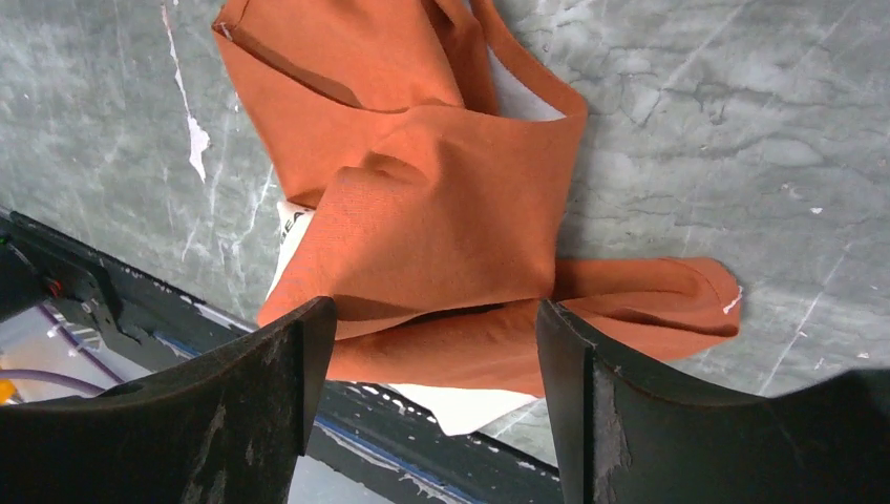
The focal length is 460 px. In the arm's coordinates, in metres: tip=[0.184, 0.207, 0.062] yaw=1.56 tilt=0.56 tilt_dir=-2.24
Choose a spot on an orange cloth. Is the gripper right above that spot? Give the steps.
Orange cloth: at (430, 179)
Where the gripper would land: (435, 307)
Offset right in the picture ≈ -0.004 m
Offset up in the picture ≈ 0.040 m
Picture right, in the arm's axes = (cos(yaw), sin(yaw)) = (cos(1.56), sin(1.56)) = (0.011, 1.000)
Picture up, in the arm's axes = (-sin(yaw), cos(yaw)) = (-1.000, 0.011)
Move = offset right × picture right + offset up × picture up = -0.004 × (0.011, 1.000) + 0.040 × (-1.000, 0.011) = (-0.040, -0.004) m
Target = tip + move = (0.184, 0.207) + (-0.040, -0.004) = (0.144, 0.203) m
Length of the move = √((-0.040)² + (-0.004)²) = 0.040 m
Lined up (within 0.02 m)? 0.040 ≥ 0.02, so no
